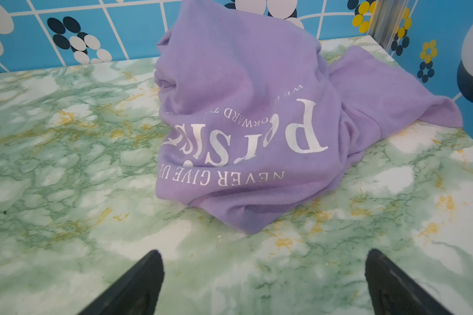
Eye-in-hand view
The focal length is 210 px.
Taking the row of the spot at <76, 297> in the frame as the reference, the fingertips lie above it.
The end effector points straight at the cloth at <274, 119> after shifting 1 centimetre to the right and 2 centimetres up.
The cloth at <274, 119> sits 18 centimetres from the camera.
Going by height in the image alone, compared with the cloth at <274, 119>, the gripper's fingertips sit lower.
